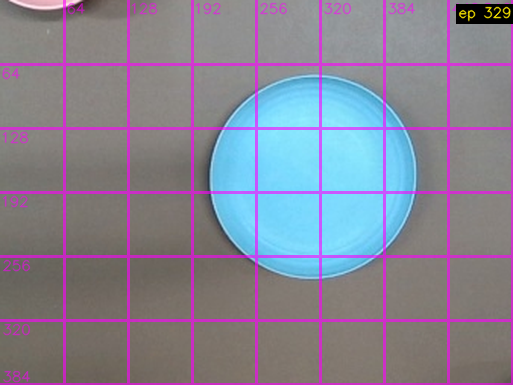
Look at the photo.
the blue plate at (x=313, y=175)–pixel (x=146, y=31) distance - 8 inches
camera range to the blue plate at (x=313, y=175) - 23 inches
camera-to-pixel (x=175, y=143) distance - 23 inches
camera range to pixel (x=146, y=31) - 22 inches
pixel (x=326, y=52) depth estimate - 23 inches
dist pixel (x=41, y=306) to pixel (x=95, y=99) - 9 inches
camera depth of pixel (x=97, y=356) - 25 inches
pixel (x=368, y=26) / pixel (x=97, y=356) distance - 17 inches
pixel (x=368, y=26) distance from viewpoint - 22 inches
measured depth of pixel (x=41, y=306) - 24 inches
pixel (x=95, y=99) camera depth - 23 inches
